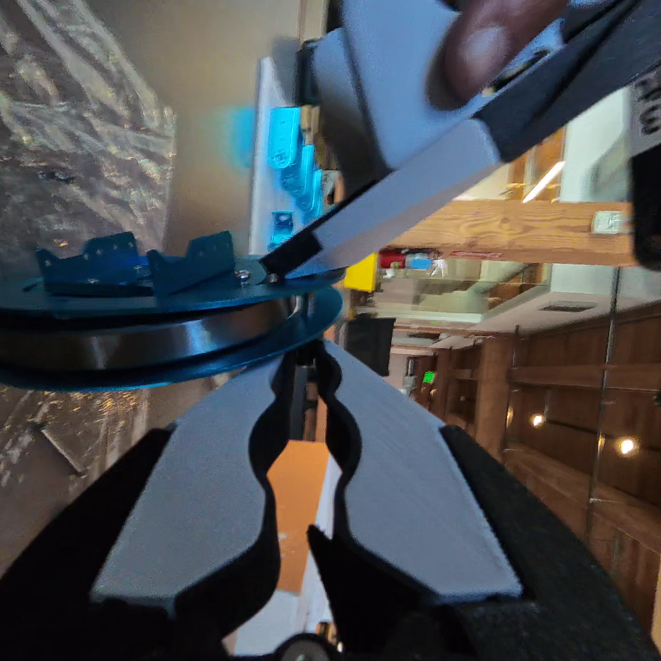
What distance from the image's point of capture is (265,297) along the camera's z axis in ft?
0.37

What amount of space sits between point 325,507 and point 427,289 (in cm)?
439.1

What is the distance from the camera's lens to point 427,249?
2.84 m

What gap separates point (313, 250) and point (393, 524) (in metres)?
0.08

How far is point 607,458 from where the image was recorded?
4641 mm

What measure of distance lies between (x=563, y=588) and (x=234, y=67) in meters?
0.42

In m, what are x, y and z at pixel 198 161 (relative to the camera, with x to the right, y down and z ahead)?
(-0.092, -0.115, 0.319)

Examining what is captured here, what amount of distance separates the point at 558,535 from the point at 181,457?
0.07m

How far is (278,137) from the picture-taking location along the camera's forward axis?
1.590ft

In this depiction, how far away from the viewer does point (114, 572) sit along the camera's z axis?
0.198 feet

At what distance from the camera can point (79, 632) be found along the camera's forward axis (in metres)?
0.05

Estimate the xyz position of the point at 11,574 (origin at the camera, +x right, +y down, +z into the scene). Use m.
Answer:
(-0.048, 0.037, 0.060)

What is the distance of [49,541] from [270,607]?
33.9cm

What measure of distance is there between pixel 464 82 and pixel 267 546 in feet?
0.40

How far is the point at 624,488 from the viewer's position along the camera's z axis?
428.3 centimetres

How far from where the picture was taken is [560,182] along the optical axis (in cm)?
416.0

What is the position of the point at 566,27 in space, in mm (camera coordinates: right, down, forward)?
(64, -81, 135)

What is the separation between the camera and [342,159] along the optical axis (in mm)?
154
